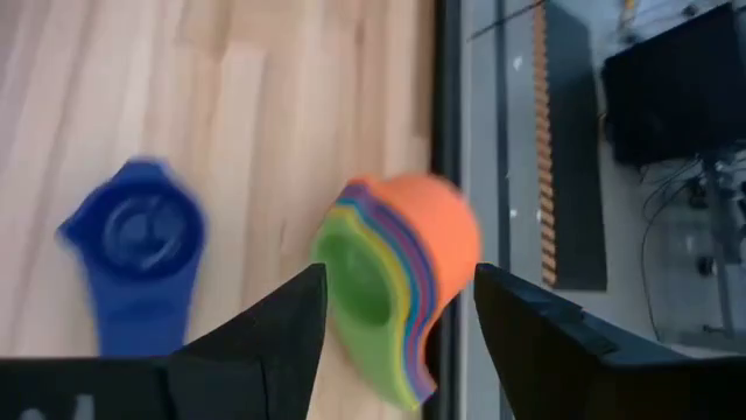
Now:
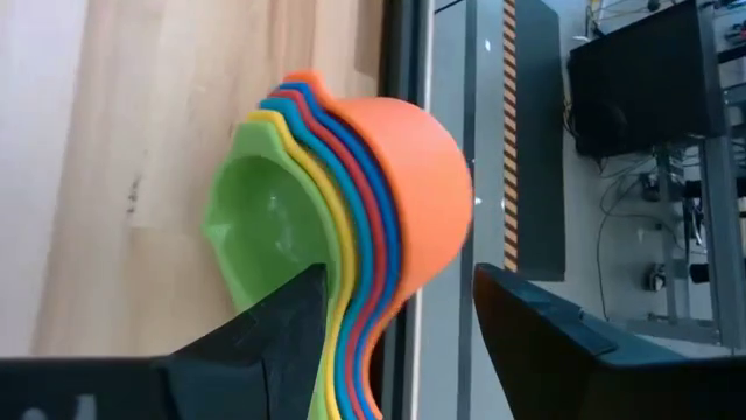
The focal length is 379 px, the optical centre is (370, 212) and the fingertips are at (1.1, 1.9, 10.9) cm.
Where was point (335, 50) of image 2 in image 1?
[398, 121]
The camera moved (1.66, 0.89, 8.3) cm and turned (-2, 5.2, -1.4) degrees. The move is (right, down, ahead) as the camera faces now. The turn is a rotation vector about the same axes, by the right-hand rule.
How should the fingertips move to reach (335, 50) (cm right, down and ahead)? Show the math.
Match in image 1: (398, 121)
Lens distortion: small
Without the rotation = (398, 121) rotated by (2, -5.2, 1.4) degrees = (366, 107)
Disparity in y = 107 - 50 = 57 px
Pixels from centre = 107 - 212 = -105 px
Depth = (focal length * move down - pixels from centre * move ahead) / disparity = (379 * 0.89 - (-105) * 8.3) / 57 = (337.31 - (-871.5)) / 57 = 1208.81 / 57 = 21.2 cm
Right of the camera = (x - centre x) * depth / focal length = (335 - 370) * 21.2 / 379 = -2.0 cm
Down from the camera = (y - centre y) * depth / focal length = (50 - 212) * 21.2 / 379 = -9.1 cm
From the fingertips = (right, down, depth) - fingertips = (-2.0, -9.1, 21.2) - (1.1, 1.9, 10.9) = (-3.1, -11.0, 10.3) cm
Between the fingers? no
